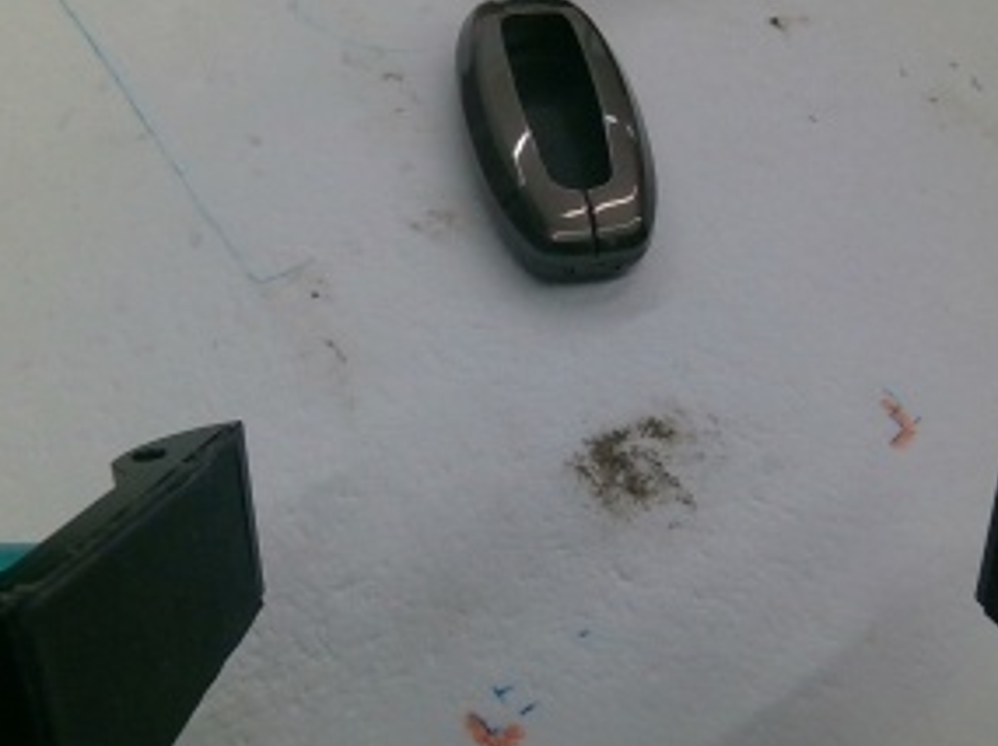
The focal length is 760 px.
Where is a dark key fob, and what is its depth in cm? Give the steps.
Position in the image: (555, 127)
Endpoints: (481, 160), (635, 114)
Size in pixels = sqrt((635 - 481)^2 + (160 - 114)^2) = 161 px
Actual size: about 3.7 cm
Distance = focal length * actual size / size in pixels = 760 * 3.7 / 161 = 17.5 cm
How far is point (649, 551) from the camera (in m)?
0.138
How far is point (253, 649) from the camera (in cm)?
12.5
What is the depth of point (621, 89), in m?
0.179
